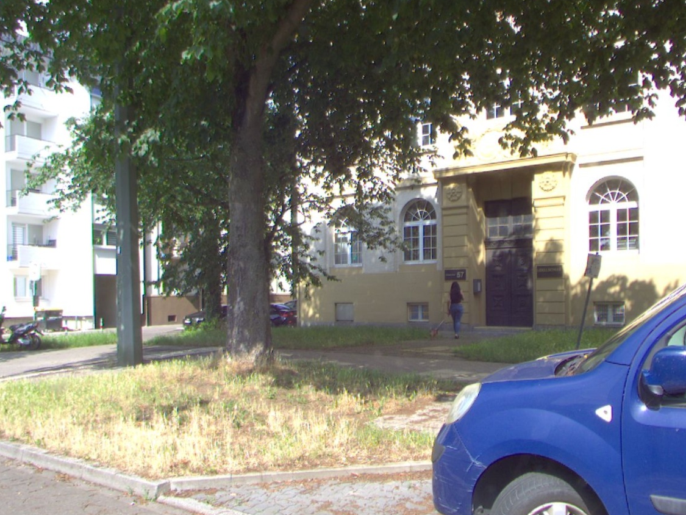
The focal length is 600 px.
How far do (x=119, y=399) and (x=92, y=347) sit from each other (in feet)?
36.6

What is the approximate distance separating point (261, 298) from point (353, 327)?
9.86 m

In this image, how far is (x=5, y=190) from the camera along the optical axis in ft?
107

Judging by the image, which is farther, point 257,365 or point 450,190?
point 450,190

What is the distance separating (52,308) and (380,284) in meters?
19.0

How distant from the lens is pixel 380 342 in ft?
52.4

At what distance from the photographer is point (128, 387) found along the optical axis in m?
8.25

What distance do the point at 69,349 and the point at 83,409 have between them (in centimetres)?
1141

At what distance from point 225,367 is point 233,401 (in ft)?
4.10

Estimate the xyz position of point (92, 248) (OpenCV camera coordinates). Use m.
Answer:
(-13.88, -0.47, 33.74)

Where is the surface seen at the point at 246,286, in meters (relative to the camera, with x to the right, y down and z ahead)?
(-1.59, 0.46, 9.84)

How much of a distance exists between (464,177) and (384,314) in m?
5.74

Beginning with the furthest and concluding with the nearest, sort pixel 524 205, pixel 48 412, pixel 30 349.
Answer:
pixel 524 205 > pixel 30 349 > pixel 48 412

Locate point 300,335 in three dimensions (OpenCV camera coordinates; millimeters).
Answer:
(-1246, 2200, 17530)

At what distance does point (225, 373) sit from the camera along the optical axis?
9.04 metres

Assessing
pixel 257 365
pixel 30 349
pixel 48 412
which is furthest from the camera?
pixel 30 349

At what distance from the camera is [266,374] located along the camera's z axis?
29.0 feet

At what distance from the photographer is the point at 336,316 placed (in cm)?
2408

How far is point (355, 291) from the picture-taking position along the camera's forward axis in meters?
23.5

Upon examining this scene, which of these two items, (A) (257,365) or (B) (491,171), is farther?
(B) (491,171)

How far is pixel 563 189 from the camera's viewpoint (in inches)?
737

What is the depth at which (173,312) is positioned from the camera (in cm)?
3834

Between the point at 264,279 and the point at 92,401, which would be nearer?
the point at 92,401
